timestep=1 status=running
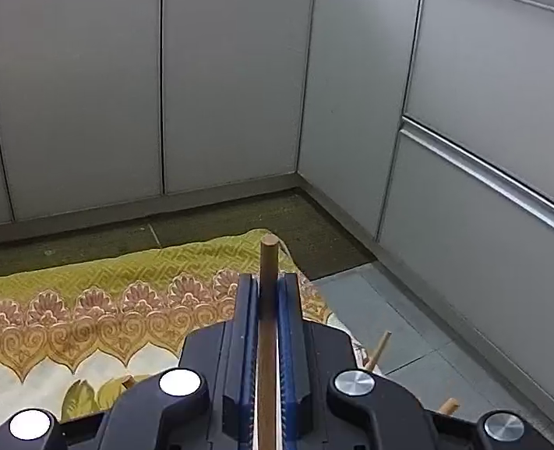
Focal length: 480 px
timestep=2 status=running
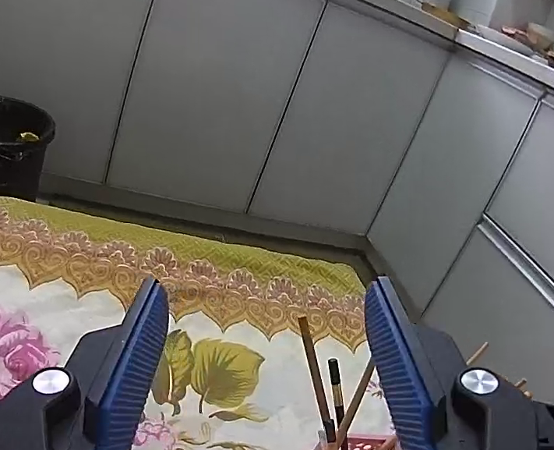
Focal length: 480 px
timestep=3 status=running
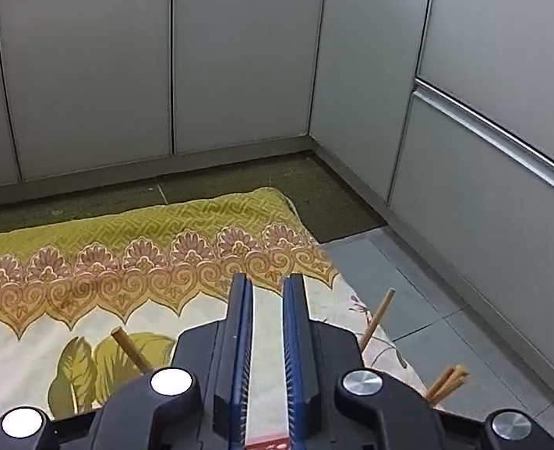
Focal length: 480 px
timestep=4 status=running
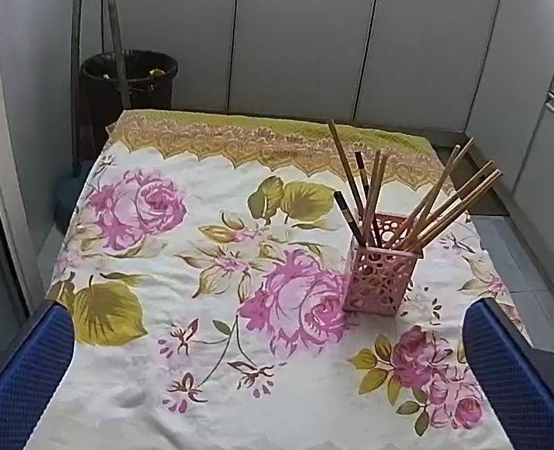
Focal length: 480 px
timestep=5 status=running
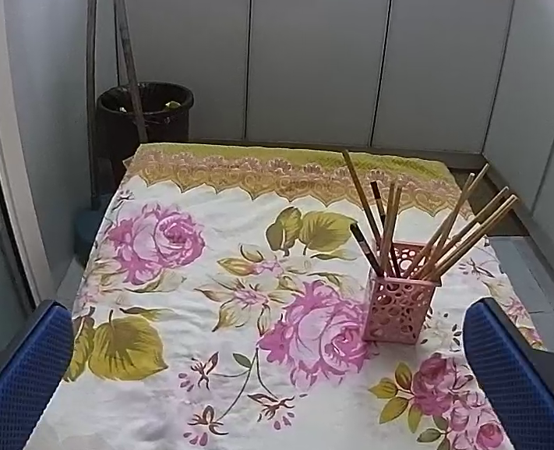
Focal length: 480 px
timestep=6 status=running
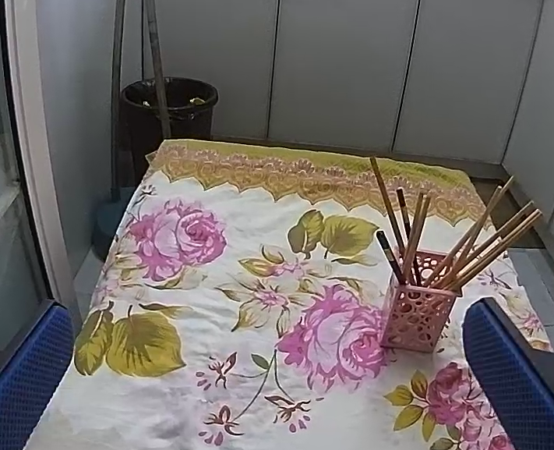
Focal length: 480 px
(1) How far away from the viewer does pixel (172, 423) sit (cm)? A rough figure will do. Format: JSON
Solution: {"result_cm": 44}
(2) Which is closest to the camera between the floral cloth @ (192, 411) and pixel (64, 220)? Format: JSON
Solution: {"result": "floral cloth @ (192, 411)"}
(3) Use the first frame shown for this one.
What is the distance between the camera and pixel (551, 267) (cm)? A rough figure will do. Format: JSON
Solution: {"result_cm": 71}
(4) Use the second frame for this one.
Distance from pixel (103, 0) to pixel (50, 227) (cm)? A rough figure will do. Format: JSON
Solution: {"result_cm": 62}
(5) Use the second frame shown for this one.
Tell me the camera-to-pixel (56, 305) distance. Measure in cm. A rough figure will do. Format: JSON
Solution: {"result_cm": 50}
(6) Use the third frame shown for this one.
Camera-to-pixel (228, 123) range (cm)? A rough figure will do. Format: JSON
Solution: {"result_cm": 126}
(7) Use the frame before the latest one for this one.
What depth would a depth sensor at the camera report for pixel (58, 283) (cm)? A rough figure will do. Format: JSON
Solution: {"result_cm": 100}
